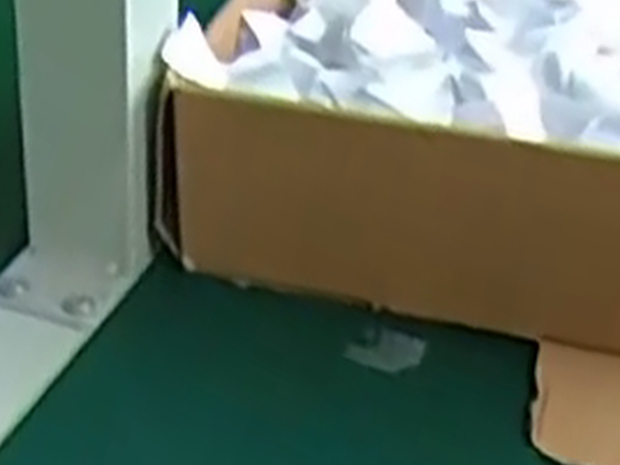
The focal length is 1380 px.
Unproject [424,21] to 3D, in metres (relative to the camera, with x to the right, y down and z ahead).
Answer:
(0.041, -0.076, 0.494)

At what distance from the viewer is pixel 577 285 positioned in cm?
42.7

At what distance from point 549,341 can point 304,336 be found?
78 mm

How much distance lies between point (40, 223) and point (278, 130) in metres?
0.094

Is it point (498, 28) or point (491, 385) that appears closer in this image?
point (491, 385)

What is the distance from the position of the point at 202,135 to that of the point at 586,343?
5.44 inches

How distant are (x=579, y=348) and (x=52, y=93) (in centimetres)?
18.7

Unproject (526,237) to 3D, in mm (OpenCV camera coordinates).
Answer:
(65, 1, 420)

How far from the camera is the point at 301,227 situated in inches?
17.80

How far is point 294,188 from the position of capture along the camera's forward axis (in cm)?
44.4

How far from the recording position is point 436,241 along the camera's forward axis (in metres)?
0.436

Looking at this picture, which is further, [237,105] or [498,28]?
[498,28]

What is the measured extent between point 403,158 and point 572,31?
0.105m

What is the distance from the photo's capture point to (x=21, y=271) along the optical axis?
1.514ft

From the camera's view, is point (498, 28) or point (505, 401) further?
point (498, 28)

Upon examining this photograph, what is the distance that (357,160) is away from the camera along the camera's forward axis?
1.405 feet

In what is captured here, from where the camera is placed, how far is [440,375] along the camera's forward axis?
0.438m

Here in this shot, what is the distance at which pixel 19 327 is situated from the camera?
444mm

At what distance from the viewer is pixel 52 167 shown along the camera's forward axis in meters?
0.456

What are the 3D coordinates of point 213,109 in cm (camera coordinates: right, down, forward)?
(-3.1, -3.9, 43.7)

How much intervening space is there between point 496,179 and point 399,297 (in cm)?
6.3
